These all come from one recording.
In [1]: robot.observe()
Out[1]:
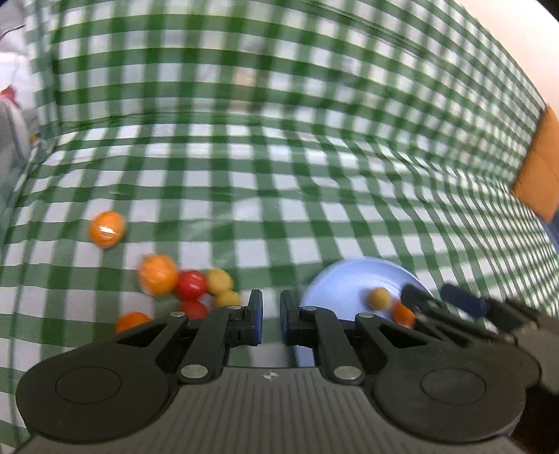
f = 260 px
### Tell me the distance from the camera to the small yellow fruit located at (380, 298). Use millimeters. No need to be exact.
253

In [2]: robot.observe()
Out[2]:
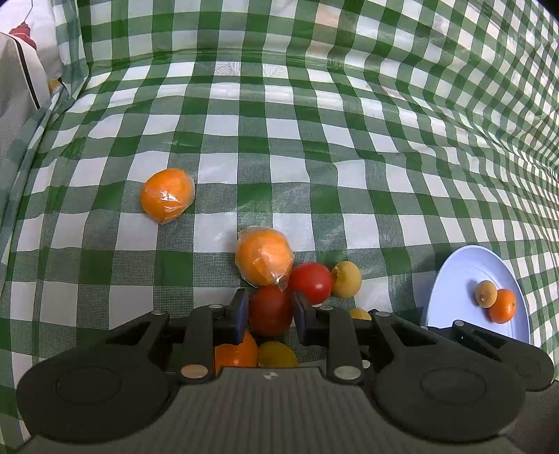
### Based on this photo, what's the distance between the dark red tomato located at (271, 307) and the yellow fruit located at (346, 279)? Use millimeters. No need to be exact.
63

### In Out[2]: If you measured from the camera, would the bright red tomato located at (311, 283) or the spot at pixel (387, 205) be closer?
bright red tomato located at (311, 283)

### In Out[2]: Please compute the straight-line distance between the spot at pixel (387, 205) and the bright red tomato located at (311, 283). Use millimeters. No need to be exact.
123

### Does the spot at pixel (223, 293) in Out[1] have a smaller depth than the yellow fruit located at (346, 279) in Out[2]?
no

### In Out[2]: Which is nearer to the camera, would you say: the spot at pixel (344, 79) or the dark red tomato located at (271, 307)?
dark red tomato located at (271, 307)

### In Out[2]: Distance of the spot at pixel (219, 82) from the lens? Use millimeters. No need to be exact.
264

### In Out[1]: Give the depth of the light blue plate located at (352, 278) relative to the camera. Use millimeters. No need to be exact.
273

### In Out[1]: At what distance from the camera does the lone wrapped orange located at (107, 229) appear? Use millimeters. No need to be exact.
217

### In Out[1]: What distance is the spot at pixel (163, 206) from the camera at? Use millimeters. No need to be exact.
277

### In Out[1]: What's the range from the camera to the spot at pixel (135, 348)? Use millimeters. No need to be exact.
63

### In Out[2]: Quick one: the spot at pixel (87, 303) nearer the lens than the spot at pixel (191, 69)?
yes

